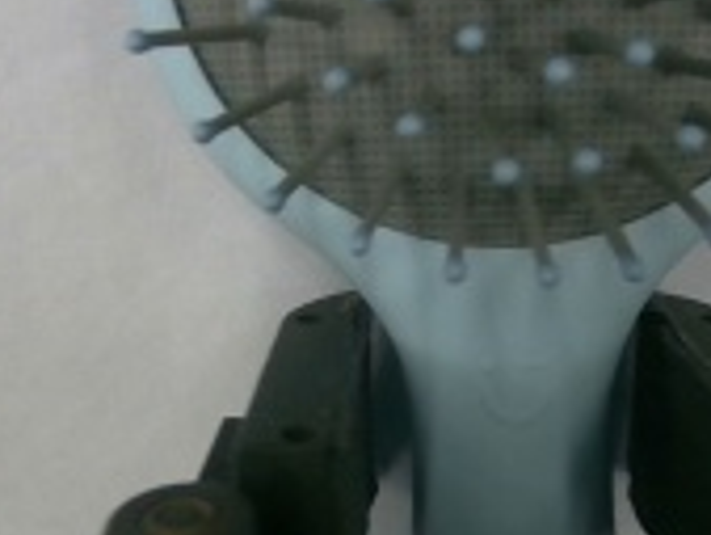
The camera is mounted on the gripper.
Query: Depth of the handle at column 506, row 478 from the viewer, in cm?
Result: Looks like 8.6 cm.
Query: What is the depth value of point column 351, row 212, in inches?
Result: Close to 3.4 in.
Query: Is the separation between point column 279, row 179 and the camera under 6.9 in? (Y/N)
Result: Y.
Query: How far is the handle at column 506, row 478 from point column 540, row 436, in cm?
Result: Best guess: 0.5 cm.
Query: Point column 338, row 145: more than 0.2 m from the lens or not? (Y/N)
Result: N.
